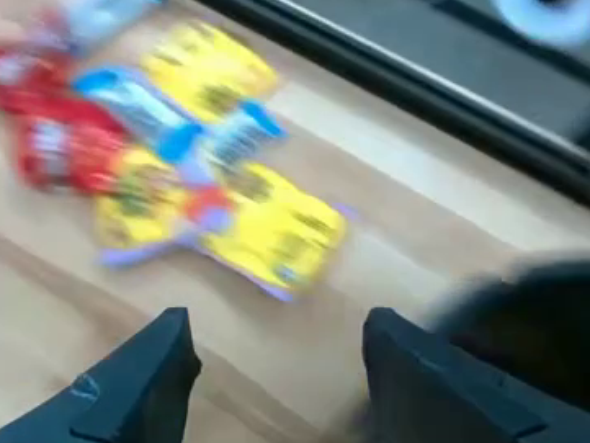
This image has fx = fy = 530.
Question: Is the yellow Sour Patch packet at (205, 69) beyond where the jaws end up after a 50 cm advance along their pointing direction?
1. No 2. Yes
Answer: 1

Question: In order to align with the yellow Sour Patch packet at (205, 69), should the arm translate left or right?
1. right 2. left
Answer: 2

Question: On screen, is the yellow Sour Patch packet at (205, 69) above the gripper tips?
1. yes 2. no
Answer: 1

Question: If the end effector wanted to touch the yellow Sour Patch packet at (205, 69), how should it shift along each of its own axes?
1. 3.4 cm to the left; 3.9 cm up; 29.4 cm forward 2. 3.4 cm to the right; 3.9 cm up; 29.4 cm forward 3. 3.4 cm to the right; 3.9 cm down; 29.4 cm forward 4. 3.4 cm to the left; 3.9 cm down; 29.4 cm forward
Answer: 1

